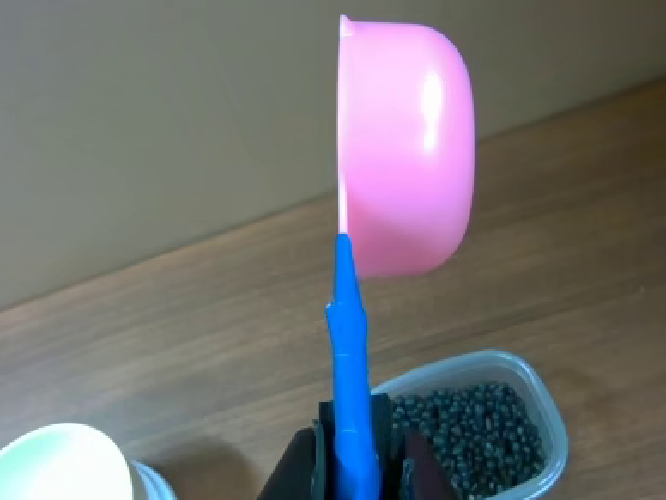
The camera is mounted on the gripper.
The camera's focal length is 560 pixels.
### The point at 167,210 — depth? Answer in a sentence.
That's 0.66 m.

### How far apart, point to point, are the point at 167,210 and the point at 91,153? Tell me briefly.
Roughly 0.11 m in a straight line.

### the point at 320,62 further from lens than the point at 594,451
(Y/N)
Y

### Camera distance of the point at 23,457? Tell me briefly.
Approximately 0.48 m.

